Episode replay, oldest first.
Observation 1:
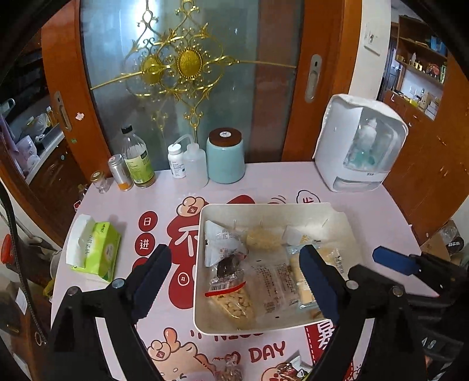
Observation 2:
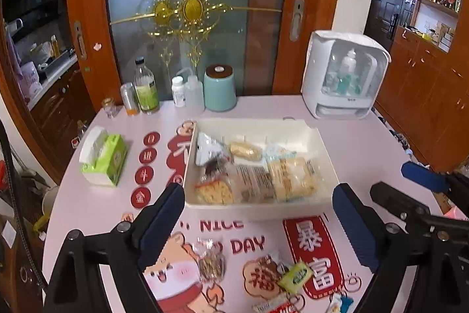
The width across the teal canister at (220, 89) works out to 10.4 cm.
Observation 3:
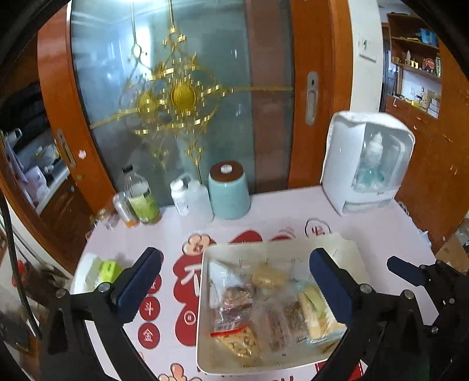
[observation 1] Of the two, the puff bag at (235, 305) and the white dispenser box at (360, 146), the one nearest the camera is the puff bag.
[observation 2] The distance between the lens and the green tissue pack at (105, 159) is 39.5 cm.
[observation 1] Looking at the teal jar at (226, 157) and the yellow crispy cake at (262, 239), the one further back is the teal jar.
